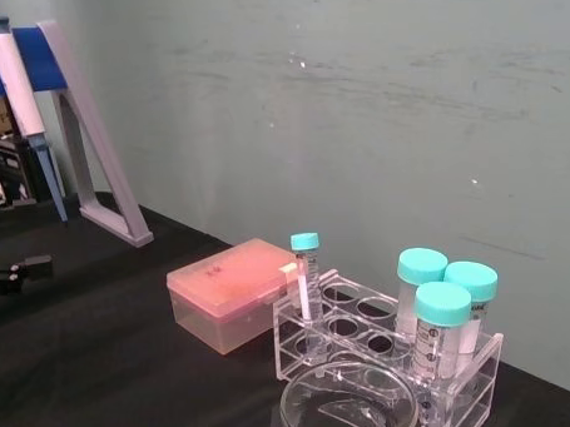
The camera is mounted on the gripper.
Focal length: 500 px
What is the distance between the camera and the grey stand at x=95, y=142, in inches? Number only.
24.6
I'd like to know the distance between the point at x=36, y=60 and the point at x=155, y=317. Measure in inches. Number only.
12.7
